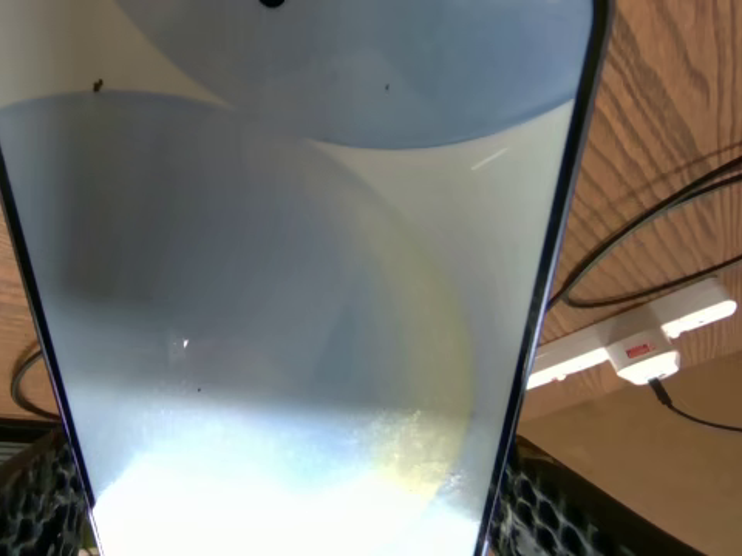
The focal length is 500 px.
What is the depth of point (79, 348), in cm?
7.7
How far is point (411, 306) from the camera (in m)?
0.073
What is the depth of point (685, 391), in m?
0.749
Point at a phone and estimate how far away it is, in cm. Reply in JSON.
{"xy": [285, 164], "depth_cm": 6.6}
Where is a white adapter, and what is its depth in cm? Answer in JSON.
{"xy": [634, 332], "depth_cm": 44.7}
